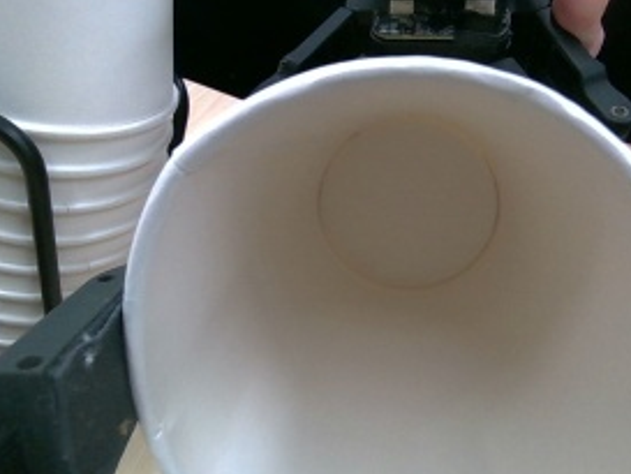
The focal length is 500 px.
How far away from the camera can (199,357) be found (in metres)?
0.09

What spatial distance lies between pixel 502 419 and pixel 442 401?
1.4cm

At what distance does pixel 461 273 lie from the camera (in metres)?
0.15

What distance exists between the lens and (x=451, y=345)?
11.8 centimetres

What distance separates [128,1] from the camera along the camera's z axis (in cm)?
15.3

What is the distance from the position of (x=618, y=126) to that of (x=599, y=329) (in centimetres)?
10.4

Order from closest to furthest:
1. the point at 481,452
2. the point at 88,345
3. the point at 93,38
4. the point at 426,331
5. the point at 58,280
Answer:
the point at 88,345 < the point at 481,452 < the point at 426,331 < the point at 93,38 < the point at 58,280

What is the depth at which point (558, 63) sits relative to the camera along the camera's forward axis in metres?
0.17

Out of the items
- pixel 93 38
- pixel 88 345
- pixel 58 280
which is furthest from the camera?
pixel 58 280

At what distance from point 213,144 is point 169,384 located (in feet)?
0.13

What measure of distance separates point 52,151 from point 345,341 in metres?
0.11

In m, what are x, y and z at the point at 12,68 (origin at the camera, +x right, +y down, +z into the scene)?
(-0.086, -0.048, 0.145)

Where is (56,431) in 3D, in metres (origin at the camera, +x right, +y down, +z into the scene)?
(-0.032, 0.024, 0.062)

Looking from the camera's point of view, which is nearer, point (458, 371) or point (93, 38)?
point (458, 371)

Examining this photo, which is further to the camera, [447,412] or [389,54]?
[389,54]

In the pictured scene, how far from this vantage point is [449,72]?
61mm

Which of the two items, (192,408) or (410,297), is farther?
(410,297)

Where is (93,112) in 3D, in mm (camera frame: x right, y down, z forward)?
(-69, -39, 158)

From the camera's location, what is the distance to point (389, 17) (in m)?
0.19

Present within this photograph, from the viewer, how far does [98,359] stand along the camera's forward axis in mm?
68

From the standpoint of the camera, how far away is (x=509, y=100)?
0.07 metres

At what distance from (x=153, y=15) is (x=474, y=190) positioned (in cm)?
11.6

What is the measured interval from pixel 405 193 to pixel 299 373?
0.06m
